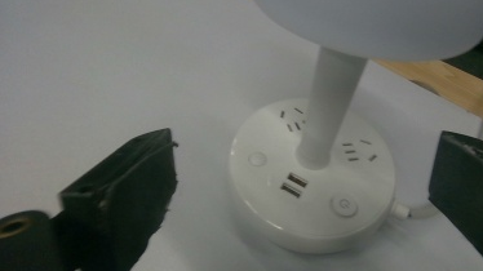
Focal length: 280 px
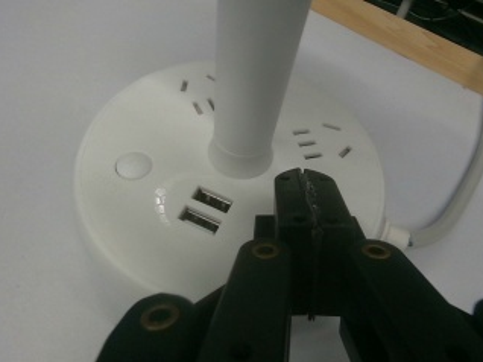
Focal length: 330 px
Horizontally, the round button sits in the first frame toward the right.
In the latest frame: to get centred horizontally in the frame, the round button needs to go right.
